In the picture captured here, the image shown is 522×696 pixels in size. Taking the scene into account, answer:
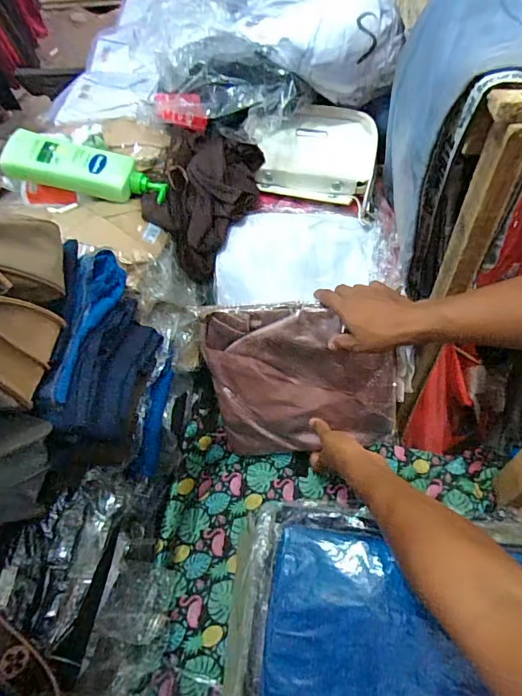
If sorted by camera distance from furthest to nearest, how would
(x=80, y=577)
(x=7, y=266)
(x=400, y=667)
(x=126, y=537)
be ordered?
(x=126, y=537), (x=80, y=577), (x=400, y=667), (x=7, y=266)

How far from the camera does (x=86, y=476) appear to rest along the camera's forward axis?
1.692ft

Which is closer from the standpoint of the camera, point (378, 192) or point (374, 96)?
point (374, 96)

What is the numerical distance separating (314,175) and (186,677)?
714 millimetres

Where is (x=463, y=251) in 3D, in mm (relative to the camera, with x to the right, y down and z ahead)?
(195, -93, 400)

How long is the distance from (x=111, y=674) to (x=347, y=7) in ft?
2.92

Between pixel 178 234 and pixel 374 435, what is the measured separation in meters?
0.43

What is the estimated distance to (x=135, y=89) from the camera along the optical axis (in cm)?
84.9

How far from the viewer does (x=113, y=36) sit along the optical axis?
0.98m

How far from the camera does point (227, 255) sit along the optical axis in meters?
0.65

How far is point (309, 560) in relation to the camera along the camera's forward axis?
495mm

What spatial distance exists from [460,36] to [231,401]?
1.689ft

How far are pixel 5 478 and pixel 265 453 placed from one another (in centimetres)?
38.1

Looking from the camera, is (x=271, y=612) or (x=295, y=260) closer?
(x=271, y=612)

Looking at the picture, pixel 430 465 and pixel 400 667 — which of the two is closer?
pixel 400 667

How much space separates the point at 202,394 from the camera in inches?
28.61

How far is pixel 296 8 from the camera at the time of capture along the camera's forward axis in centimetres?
55.3

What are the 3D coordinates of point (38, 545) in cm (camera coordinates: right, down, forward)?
(-22.7, 20.2, 45.2)

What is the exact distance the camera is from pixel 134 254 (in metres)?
0.58

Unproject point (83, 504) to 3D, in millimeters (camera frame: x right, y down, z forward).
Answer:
(-206, 182, 511)

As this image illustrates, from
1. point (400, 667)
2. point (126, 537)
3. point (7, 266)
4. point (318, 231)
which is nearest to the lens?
point (7, 266)

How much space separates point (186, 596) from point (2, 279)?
1.605ft

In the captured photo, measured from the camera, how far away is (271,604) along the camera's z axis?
0.49 metres
